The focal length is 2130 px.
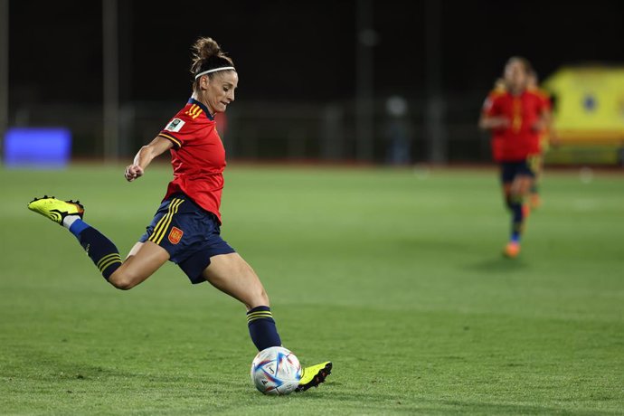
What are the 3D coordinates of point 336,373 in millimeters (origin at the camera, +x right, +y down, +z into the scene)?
(166, 1105, 14234)

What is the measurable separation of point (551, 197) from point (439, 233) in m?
17.1

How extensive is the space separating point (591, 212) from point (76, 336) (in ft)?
85.0

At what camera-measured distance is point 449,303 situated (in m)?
20.7

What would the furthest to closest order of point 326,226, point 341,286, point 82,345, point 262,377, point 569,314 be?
point 326,226, point 341,286, point 569,314, point 82,345, point 262,377

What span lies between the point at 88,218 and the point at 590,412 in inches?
1023

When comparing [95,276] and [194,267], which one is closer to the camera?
[194,267]

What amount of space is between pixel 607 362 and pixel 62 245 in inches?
641

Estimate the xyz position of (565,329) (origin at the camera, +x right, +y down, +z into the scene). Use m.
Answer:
(2.12, 1.02, 17.75)

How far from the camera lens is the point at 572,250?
29.5m

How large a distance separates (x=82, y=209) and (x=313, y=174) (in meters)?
62.1

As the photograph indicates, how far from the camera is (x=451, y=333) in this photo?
17.4 meters

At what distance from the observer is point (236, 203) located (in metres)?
45.9

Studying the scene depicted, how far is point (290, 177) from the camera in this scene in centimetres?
6975

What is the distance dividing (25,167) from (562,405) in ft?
223

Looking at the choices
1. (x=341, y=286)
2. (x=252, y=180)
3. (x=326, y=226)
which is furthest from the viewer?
(x=252, y=180)

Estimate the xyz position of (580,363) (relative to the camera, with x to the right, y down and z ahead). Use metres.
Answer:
(1.88, 1.09, 14.89)

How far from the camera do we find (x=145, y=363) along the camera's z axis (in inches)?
582

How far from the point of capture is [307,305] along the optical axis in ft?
66.9

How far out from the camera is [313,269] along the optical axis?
2566 cm

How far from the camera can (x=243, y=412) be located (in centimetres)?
1186

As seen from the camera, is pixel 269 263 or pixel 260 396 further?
pixel 269 263

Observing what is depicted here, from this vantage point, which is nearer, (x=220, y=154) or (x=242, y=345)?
(x=220, y=154)
